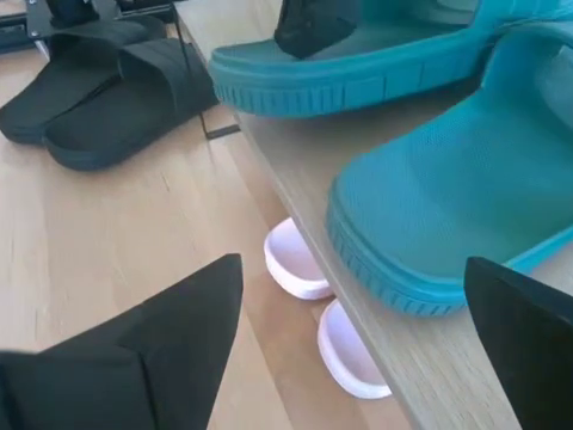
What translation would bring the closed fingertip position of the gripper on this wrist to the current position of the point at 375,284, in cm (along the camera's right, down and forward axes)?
(1.6, 0.9, 4.6)

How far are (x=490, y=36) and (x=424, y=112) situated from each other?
0.06m

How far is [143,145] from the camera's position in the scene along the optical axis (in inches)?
17.19

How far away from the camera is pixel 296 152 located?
0.22m

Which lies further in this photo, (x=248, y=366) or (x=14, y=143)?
(x=14, y=143)

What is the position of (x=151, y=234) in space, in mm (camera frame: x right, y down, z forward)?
(-123, 18, 368)

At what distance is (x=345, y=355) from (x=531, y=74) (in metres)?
0.21

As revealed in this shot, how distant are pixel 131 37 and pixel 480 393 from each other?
0.52m

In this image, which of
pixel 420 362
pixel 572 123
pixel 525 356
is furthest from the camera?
pixel 572 123

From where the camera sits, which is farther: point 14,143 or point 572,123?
point 14,143

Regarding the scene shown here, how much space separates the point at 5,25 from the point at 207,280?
694 mm

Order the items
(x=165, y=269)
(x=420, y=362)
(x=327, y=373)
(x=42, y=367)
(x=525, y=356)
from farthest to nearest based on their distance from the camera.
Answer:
(x=165, y=269)
(x=327, y=373)
(x=420, y=362)
(x=525, y=356)
(x=42, y=367)

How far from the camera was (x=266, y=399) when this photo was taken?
278 mm

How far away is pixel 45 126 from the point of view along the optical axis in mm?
433

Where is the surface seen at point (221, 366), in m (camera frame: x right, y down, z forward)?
(-0.015, 0.035, 0.092)

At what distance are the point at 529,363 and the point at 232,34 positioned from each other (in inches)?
11.59

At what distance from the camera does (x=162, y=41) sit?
1.569ft

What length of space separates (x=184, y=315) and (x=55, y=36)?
540 millimetres

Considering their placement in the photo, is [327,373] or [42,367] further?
[327,373]

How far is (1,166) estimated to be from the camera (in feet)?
1.42

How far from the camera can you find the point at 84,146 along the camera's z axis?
1.356 feet

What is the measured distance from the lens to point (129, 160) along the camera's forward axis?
42.9 cm

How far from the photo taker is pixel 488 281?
88 millimetres

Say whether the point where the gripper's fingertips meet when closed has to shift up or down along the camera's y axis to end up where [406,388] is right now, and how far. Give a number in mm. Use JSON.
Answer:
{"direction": "down", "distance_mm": 44}

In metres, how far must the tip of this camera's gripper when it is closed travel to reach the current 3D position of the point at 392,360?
0.05

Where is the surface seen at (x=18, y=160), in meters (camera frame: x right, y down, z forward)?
(-0.284, -0.058, 0.437)

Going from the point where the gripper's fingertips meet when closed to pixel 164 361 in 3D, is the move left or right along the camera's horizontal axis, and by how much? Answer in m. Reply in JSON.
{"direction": "left", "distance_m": 0.040}
